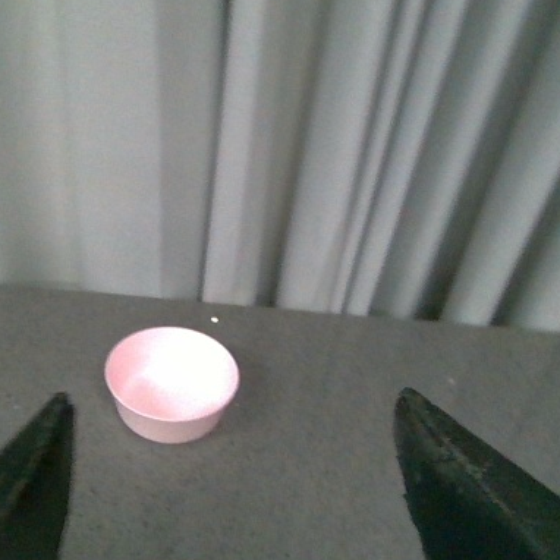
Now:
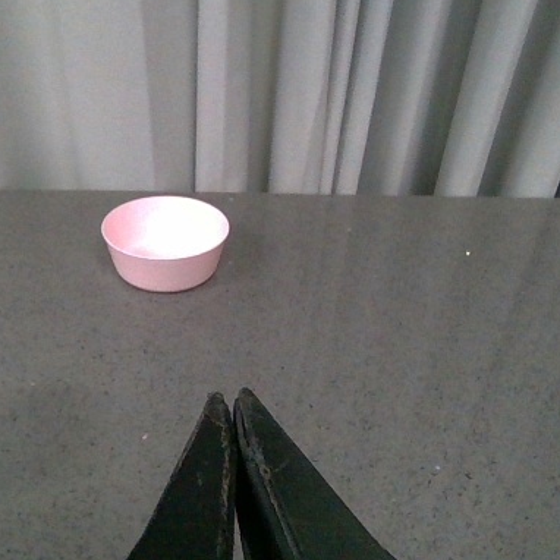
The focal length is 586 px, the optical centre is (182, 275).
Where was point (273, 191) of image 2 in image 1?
[282, 305]
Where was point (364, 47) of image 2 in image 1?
[388, 181]
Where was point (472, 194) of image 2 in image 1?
[486, 322]
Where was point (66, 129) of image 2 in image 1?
[73, 230]
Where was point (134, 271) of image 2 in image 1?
[137, 423]
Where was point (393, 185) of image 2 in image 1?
[405, 305]
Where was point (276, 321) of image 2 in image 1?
[282, 489]
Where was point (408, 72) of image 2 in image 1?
[430, 203]
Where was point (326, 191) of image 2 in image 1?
[336, 308]
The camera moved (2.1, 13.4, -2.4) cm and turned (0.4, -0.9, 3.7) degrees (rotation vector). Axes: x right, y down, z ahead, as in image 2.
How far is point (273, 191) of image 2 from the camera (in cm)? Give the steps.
In image 1: (282, 305)
Lens distortion: small
Without the rotation = (282, 305) rotated by (-0.4, 0.9, -3.7) degrees = (293, 302)
Shift in y = 302 - 191 = 111 px
Pixels from centre = 302 - 275 = 27 px
Depth = (focal length * move down - pixels from centre * move ahead) / shift = (586 * 13.4 - 27 * (-2.4)) / 111 = (7852.4 - (-64.8)) / 111 = 7917.2 / 111 = 71.3 cm
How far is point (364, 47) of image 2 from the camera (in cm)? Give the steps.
In image 1: (388, 181)
Lens distortion: small
Without the rotation = (388, 181) rotated by (-0.4, 0.9, -3.7) degrees = (392, 171)
Shift in y = 171 - 47 = 124 px
Pixels from centre = 171 - 275 = -104 px
Depth = (focal length * move down - pixels from centre * move ahead) / shift = (586 * 13.4 - (-104) * (-2.4)) / 124 = (7852.4 - 249.6) / 124 = 7602.8 / 124 = 61.3 cm
